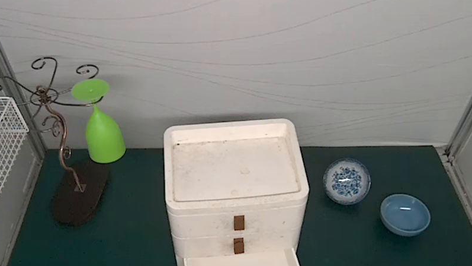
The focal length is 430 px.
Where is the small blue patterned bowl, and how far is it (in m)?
(347, 181), 1.138 m
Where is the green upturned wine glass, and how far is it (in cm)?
(104, 142), 94.5 cm
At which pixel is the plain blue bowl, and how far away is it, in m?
(407, 215), 1.076 m
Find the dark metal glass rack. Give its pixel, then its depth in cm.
(73, 202), 110.1 cm
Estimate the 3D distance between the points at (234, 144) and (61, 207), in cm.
49.3
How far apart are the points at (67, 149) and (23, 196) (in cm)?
25.4
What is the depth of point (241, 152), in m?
0.905
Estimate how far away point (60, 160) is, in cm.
100.4
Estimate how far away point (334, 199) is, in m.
1.121
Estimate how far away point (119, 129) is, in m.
0.975
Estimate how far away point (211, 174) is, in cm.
86.3
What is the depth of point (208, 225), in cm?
84.2
